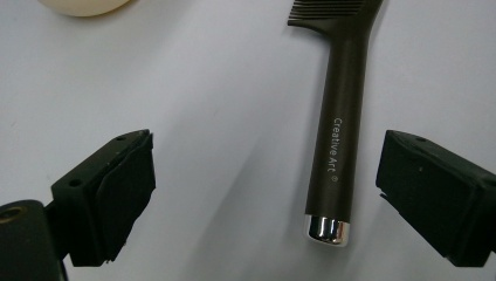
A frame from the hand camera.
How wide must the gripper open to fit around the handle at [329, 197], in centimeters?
1.8
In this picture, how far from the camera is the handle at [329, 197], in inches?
4.3
